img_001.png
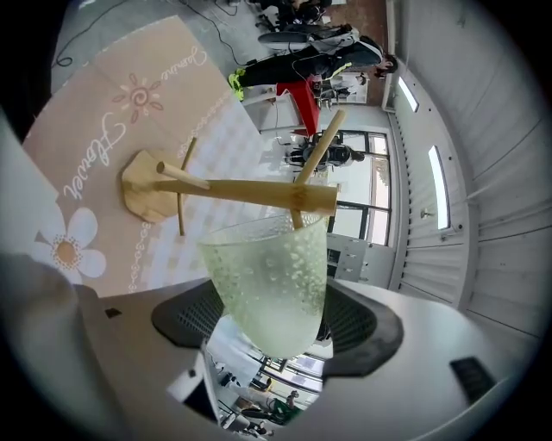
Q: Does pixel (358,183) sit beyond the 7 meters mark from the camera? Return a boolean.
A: False
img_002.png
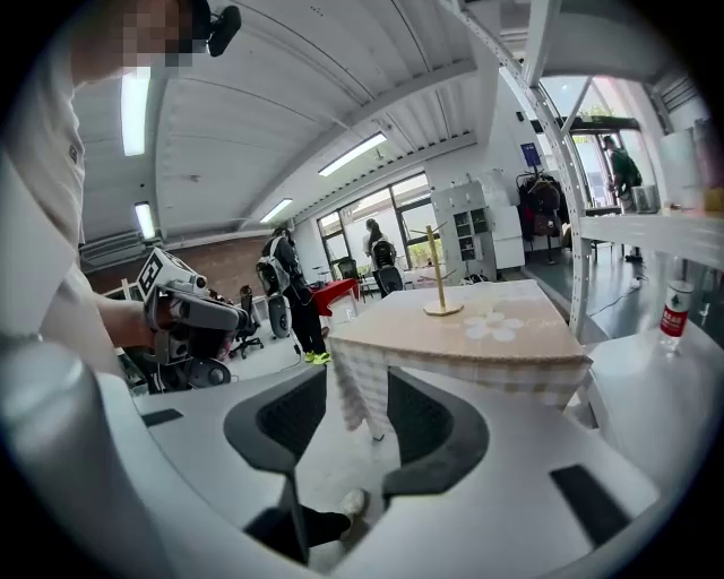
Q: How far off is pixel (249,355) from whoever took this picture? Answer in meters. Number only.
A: 2.391
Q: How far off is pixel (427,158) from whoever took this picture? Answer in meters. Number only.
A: 2.793
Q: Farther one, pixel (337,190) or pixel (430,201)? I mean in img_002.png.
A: pixel (337,190)
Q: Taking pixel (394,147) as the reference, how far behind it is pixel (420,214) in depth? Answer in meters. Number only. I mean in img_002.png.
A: 0.973
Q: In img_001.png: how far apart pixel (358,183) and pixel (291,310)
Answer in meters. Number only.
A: 3.826
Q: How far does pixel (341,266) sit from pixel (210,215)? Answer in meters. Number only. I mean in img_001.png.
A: 2.568
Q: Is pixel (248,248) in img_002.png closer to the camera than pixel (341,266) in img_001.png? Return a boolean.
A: False
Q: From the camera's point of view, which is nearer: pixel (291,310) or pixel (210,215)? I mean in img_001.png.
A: pixel (291,310)
